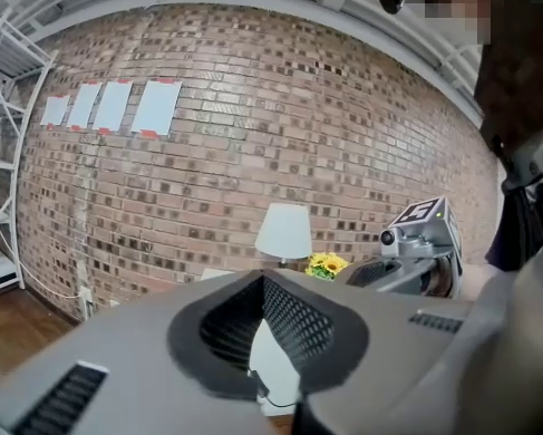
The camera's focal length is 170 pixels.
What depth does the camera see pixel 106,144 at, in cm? The depth is 57 centimeters.
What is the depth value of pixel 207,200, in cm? Roughly 72 centimeters.
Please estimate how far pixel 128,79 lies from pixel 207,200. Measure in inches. Estimated: 32 inches.
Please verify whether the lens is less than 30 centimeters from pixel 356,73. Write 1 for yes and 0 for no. 0
